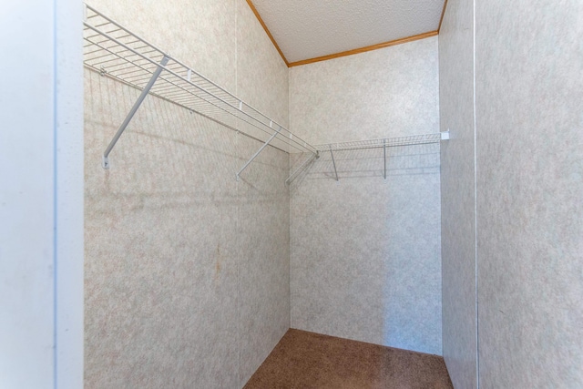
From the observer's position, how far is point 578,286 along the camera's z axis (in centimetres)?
50

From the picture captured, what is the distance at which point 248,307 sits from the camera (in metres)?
1.47

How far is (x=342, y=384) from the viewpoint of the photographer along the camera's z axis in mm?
1483

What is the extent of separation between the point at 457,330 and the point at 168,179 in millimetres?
1701

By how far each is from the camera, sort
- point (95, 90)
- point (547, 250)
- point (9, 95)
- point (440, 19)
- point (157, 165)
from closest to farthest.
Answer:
point (9, 95), point (547, 250), point (95, 90), point (157, 165), point (440, 19)

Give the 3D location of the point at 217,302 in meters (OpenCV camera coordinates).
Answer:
(-0.39, 0.57, 1.21)

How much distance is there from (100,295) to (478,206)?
1453 millimetres

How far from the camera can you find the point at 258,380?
1485 mm

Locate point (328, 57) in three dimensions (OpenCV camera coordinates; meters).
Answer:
(0.33, -1.22, 2.05)

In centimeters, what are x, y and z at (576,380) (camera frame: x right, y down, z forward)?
(61, 40, 50)

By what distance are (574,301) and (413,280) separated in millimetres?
1413

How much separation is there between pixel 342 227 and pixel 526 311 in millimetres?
1360

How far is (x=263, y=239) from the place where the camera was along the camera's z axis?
1681 millimetres

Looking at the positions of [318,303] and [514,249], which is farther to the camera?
[318,303]

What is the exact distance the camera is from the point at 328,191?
205cm

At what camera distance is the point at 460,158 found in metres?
1.27

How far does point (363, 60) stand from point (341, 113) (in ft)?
1.53

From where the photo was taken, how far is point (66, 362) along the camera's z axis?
0.30 metres

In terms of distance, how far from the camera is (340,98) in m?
2.03

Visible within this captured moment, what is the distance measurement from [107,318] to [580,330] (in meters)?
1.21

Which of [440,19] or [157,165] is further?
[440,19]

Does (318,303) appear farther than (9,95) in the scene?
Yes

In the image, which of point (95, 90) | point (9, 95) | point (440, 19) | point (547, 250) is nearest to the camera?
point (9, 95)
